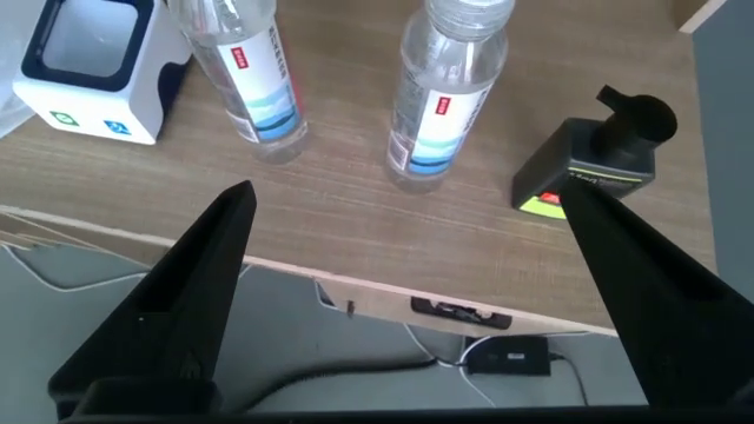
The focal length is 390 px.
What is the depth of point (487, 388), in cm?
97.6
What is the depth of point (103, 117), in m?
0.313
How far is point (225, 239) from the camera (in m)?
0.097
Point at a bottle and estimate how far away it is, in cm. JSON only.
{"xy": [454, 46], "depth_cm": 18.2}
